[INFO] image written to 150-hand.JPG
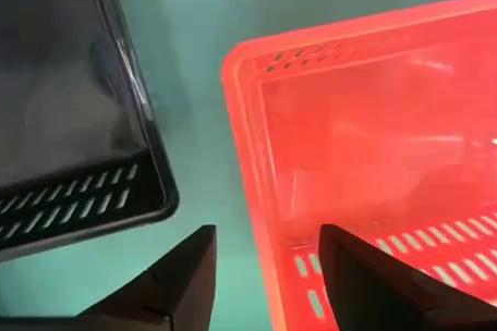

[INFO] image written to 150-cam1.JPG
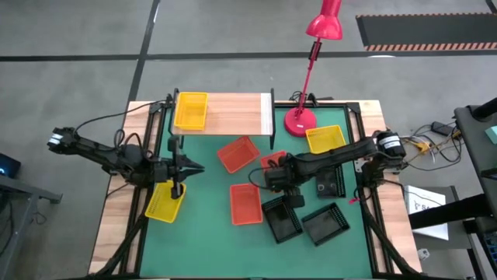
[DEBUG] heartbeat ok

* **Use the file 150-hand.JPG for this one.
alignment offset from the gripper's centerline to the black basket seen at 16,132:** 11 cm to the left / 2 cm up.
